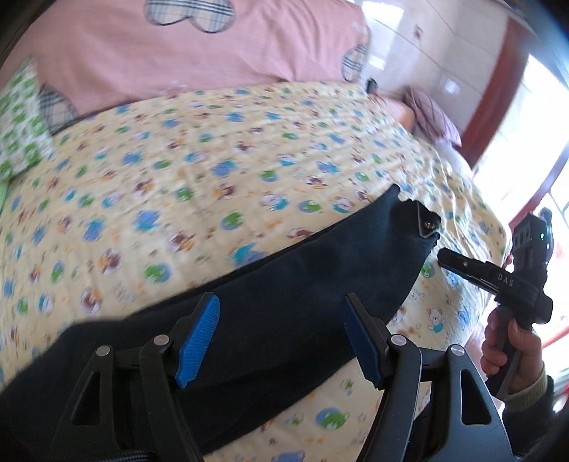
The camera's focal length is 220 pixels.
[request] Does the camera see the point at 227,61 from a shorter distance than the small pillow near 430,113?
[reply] yep
